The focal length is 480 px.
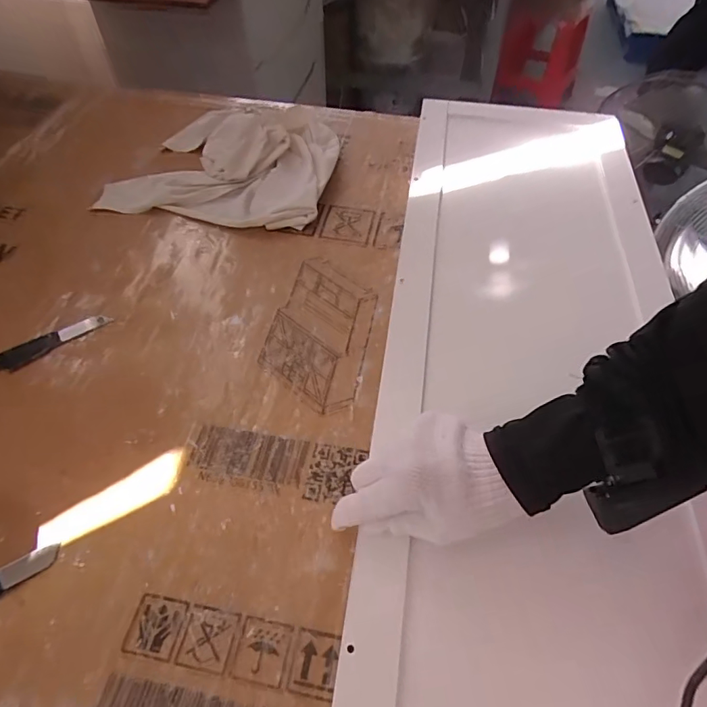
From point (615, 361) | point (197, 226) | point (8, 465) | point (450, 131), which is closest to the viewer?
point (615, 361)

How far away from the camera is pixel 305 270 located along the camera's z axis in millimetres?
546

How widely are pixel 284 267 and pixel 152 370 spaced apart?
7.25 inches

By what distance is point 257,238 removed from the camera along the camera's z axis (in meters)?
0.581

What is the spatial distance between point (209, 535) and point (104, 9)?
1.038m

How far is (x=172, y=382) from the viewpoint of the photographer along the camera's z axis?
466 mm

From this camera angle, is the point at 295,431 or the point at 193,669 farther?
the point at 295,431

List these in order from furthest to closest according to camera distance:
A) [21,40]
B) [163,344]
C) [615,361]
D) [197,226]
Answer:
1. [21,40]
2. [197,226]
3. [163,344]
4. [615,361]

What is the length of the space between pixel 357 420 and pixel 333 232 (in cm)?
25.9

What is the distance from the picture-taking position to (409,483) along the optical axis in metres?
0.322

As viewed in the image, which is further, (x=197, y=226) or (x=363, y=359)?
(x=197, y=226)

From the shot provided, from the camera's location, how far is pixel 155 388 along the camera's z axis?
460 millimetres

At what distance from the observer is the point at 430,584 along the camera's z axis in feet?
1.124

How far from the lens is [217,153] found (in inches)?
24.76

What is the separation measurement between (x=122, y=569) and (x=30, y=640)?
6.7 centimetres

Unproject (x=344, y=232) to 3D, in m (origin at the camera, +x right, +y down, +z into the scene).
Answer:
(-0.011, -0.149, 0.590)

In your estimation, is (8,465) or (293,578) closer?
(293,578)

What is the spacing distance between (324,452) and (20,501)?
0.249 m

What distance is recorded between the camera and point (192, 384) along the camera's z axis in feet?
1.522

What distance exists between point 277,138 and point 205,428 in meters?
0.401

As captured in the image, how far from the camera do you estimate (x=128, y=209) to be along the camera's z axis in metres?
0.605

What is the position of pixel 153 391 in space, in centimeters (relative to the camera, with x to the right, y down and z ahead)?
(-19.2, 3.6, 45.8)

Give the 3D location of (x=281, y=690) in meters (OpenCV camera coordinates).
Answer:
(-0.048, 0.223, 0.316)
